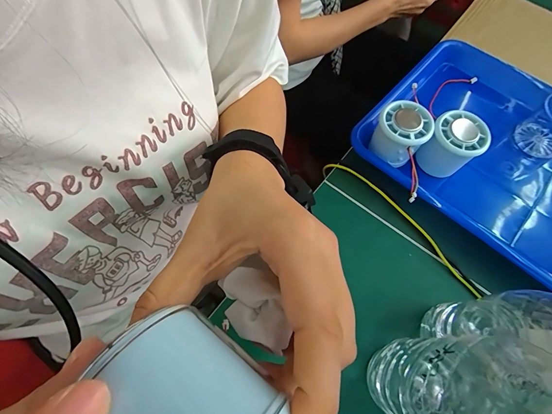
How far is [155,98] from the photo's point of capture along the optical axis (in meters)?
0.198

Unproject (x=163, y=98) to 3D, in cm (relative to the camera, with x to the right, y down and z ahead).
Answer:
(-7.4, -7.1, 20.3)

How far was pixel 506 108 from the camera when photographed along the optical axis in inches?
16.54

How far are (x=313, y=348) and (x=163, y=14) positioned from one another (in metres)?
0.192

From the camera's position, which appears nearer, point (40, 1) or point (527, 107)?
point (40, 1)

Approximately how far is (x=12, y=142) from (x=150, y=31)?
9.3 cm

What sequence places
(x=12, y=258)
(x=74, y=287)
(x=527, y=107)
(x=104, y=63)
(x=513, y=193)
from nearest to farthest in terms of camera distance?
(x=12, y=258)
(x=104, y=63)
(x=74, y=287)
(x=513, y=193)
(x=527, y=107)

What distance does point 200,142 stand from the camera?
0.238 metres

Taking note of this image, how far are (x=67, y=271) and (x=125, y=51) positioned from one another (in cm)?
14.7

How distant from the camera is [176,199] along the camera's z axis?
0.849ft

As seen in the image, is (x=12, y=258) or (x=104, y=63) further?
(x=104, y=63)

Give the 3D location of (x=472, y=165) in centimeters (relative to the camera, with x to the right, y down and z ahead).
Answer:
(23.3, -4.9, 36.5)

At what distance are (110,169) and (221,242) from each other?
10.4 centimetres

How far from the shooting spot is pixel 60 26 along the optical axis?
148 mm

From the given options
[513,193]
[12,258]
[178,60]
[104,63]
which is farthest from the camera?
[513,193]

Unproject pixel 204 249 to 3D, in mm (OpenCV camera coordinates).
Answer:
(-32, 19, 140)

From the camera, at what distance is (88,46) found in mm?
160

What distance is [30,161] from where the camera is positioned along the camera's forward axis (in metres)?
0.162

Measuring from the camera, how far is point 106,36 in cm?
16.3

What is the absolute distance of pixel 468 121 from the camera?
0.324 metres

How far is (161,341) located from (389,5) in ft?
1.897

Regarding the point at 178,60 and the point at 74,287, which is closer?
the point at 178,60

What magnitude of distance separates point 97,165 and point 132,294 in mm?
165
